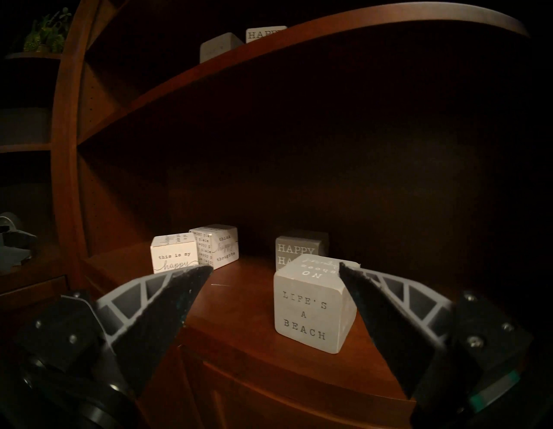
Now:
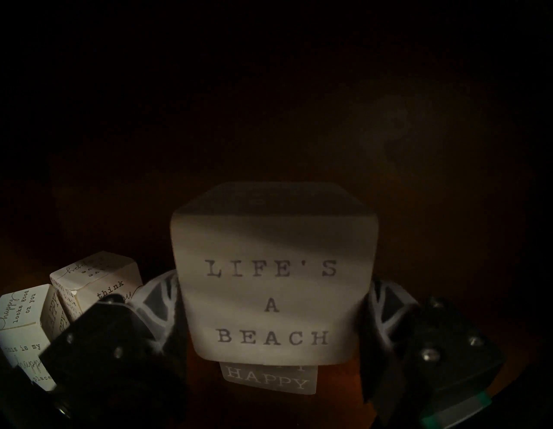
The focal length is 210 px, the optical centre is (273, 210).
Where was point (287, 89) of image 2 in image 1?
[318, 146]
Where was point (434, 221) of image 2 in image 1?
[398, 217]
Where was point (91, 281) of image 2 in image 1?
[217, 232]
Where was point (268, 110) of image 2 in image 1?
[309, 156]
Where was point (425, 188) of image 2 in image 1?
[391, 198]
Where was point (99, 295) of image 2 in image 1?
[220, 239]
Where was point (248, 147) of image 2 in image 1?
[298, 174]
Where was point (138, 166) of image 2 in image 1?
[237, 181]
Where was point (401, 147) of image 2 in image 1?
[376, 176]
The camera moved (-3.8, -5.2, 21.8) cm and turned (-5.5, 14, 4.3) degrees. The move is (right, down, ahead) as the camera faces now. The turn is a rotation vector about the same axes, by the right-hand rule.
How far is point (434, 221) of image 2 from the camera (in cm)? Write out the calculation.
Same point in image 1: (398, 217)
Lens distortion: too large to triangulate
Estimated depth ≈ 20.6 cm
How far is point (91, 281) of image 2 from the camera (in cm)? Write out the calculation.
Same point in image 1: (217, 232)
Lens distortion: too large to triangulate
Estimated depth ≈ 17.2 cm
